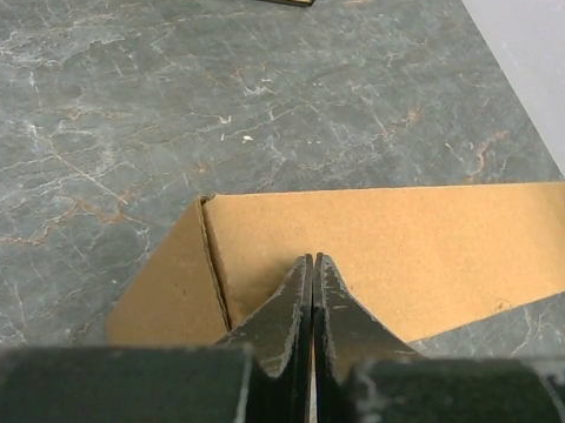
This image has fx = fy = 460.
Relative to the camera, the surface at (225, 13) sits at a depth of 0.459 m.
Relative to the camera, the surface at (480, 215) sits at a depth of 0.206 m.
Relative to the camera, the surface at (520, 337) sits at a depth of 0.456 m.
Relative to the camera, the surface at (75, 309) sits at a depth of 0.286 m.
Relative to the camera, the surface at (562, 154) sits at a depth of 0.674 m.
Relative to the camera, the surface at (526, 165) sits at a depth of 0.612 m.
